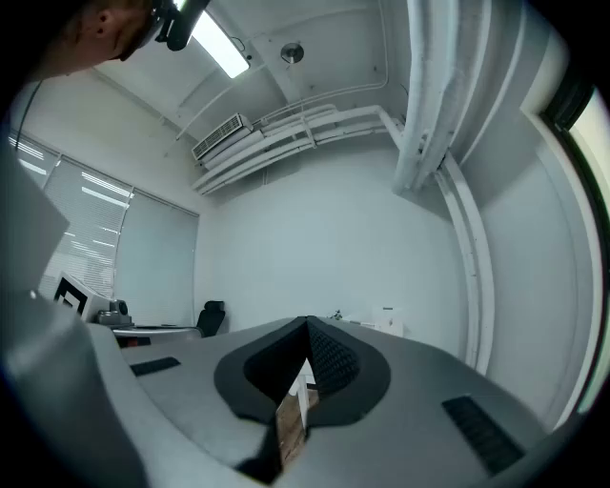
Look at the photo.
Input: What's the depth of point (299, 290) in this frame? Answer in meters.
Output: 1.5 m
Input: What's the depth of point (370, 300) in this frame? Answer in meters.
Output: 1.2 m
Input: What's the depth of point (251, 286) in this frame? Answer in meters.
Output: 1.7 m
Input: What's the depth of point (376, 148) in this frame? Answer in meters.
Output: 1.5 m
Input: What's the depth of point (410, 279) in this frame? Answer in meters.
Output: 1.1 m
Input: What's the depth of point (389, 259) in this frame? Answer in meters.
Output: 1.2 m
